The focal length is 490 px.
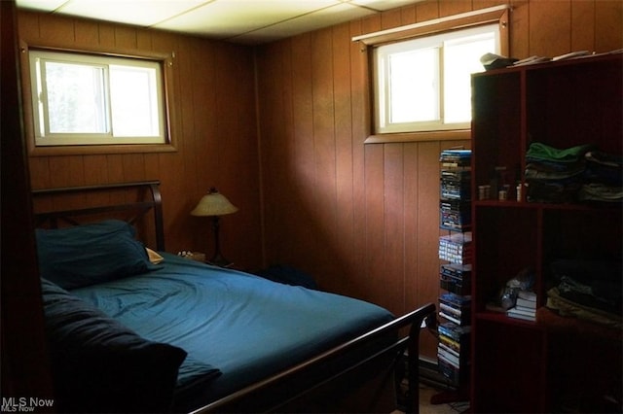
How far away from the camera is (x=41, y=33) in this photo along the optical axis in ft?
9.84

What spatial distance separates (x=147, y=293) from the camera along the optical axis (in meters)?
2.56

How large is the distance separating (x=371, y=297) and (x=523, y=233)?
4.03 feet

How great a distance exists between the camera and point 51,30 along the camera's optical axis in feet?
9.98

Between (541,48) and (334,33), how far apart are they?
1.47 metres

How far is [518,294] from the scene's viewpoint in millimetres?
2412

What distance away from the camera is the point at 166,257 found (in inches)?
129

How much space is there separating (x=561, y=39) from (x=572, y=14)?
122 mm

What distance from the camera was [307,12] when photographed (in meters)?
3.17

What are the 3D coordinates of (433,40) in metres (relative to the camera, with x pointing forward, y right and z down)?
(3.04, 0.76, -1.03)

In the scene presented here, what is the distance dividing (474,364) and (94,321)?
6.12ft

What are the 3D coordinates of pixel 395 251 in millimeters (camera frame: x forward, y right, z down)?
(3283, 562, 295)

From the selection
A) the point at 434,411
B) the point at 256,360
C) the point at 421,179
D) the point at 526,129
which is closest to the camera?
the point at 256,360

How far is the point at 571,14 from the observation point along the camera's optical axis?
2.42m

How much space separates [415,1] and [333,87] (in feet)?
2.75

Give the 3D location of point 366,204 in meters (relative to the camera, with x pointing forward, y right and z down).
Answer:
(3.44, 0.38, -0.02)

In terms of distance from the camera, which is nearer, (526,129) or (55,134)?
(526,129)

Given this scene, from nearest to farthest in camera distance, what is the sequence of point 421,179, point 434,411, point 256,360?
point 256,360 < point 434,411 < point 421,179

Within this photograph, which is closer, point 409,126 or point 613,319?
point 613,319

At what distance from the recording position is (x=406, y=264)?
323 cm

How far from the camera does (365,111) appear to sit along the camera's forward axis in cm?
337

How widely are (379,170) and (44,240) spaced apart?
2.08 meters
